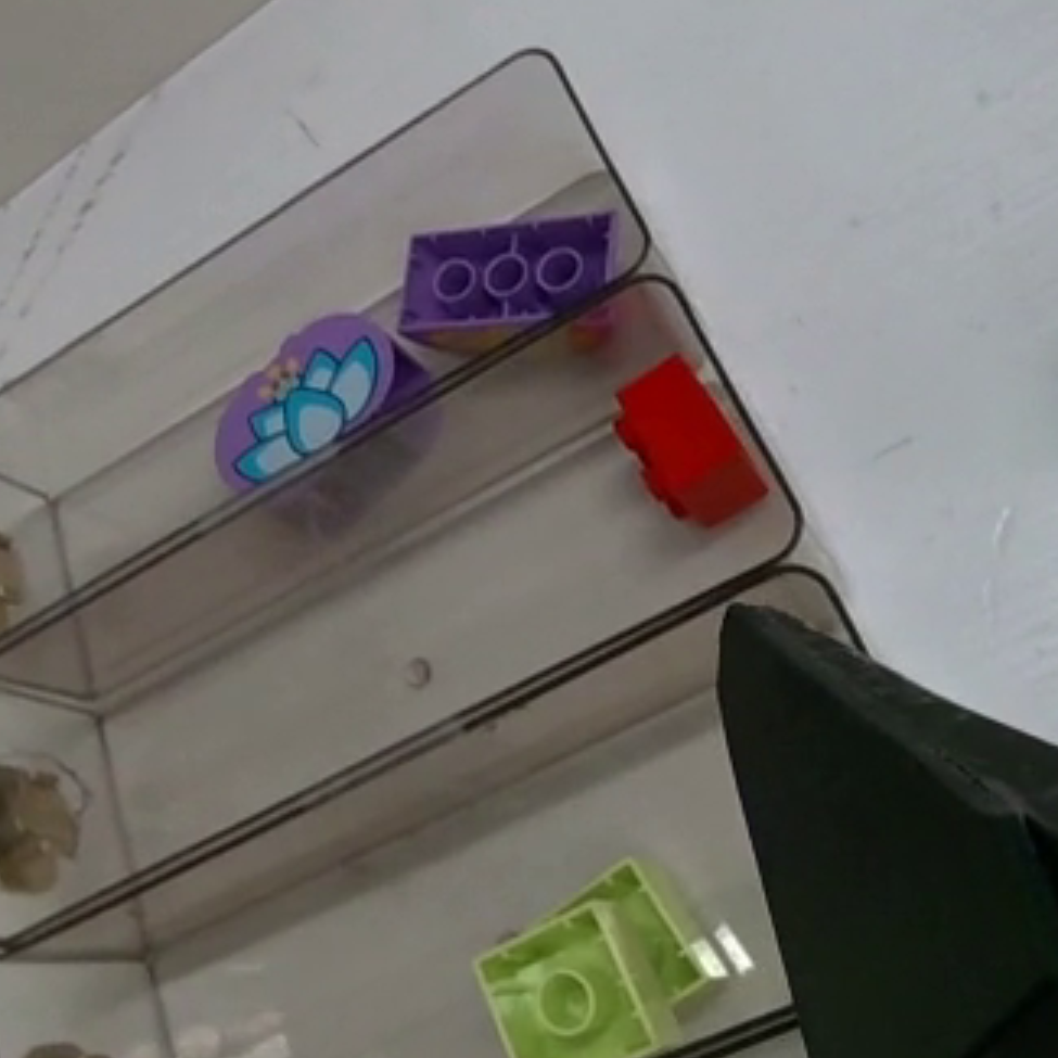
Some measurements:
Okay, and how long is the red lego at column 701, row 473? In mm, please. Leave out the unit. 42
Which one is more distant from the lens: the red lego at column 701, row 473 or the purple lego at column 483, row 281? purple lego
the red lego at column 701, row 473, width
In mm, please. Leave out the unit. 24
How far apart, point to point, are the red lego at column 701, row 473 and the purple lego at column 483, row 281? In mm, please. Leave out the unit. 92
